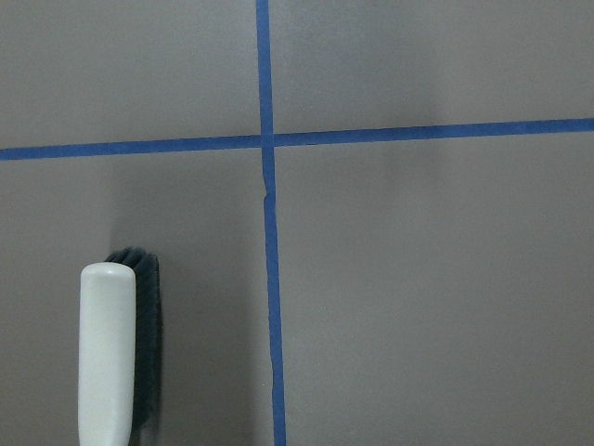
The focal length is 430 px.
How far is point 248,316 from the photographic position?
0.36 m

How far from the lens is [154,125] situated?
0.35 m

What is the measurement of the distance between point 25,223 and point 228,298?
18.4 cm

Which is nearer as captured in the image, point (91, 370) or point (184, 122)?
point (91, 370)

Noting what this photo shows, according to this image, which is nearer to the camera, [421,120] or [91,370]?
[91,370]

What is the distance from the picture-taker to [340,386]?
0.36m

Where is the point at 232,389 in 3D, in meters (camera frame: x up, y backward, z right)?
(-0.141, -0.360, -0.055)

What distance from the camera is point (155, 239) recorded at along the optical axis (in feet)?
1.17

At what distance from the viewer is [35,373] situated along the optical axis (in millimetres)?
369

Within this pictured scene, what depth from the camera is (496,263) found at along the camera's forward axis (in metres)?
0.34

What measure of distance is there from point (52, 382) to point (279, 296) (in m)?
0.21

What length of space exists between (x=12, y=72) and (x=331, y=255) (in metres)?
0.31

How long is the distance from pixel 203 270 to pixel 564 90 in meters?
0.32

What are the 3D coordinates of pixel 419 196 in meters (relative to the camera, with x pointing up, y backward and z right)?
(0.020, -0.345, 0.097)

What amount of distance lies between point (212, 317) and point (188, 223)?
0.264ft

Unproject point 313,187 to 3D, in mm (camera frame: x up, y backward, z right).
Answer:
(28, -348, 12)

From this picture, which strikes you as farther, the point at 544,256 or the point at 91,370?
the point at 544,256

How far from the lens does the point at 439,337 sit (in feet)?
1.15

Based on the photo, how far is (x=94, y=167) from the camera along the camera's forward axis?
356 millimetres

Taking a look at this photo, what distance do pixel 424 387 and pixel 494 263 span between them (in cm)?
11.6

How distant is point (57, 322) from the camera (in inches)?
14.39
